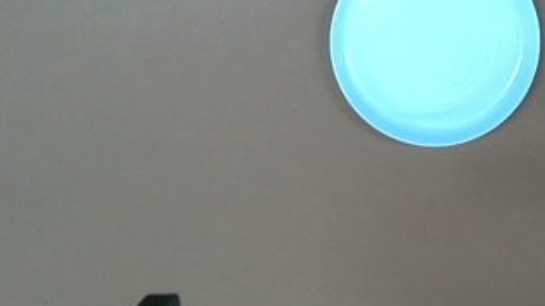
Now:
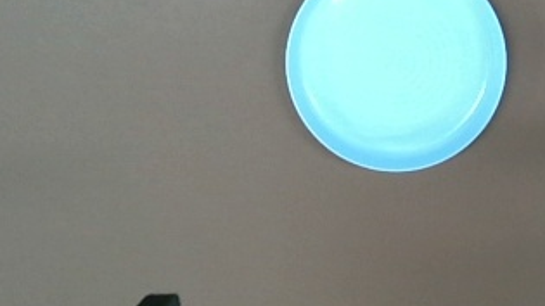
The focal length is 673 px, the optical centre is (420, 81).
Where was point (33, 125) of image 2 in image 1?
[91, 95]
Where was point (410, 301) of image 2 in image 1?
[443, 275]
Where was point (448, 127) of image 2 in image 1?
[483, 105]
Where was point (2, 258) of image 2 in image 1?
[57, 222]
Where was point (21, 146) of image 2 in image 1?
[79, 115]
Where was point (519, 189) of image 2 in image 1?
out of view
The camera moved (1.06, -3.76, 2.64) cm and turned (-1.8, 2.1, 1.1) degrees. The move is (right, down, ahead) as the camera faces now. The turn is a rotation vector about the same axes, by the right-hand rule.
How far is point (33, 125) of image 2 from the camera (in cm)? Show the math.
In image 1: (91, 95)
Lens distortion: small
Corrected for the turn = (91, 95) rotated by (1.8, -2.1, -1.1) degrees = (60, 81)
Shift in y = 81 - 125 = -44 px
Pixels from centre = 81 - 81 = 0 px
Depth = (focal length * move down - pixels from centre * move ahead) / shift = (673 * (-3.76) - 0 * 2.64) / (-44) = (-2530.48 - 0) / (-44) = -2530.48 / (-44) = 57.5 cm
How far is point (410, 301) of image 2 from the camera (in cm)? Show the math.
In image 1: (443, 275)
Lens distortion: small
Corrected for the turn = (443, 275) rotated by (1.8, -2.1, -1.1) degrees = (422, 252)
Shift in y = 252 - 301 = -49 px
Pixels from centre = 252 - 81 = 171 px
Depth = (focal length * move down - pixels from centre * move ahead) / shift = (673 * (-3.76) - 171 * 2.64) / (-49) = (-2530.48 - 451.44) / (-49) = -2981.92 / (-49) = 60.9 cm
